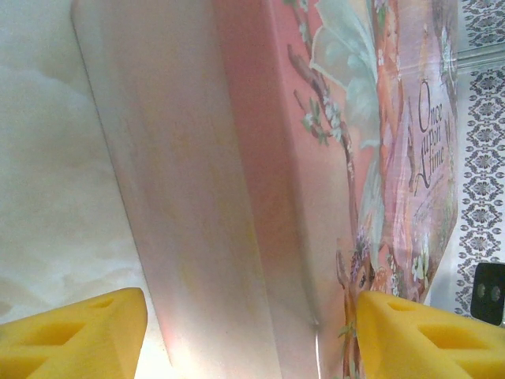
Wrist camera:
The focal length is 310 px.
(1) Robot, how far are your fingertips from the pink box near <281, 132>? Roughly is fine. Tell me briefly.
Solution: The pink box near <281, 132> lies roughly 0.06 m from the fingertips.
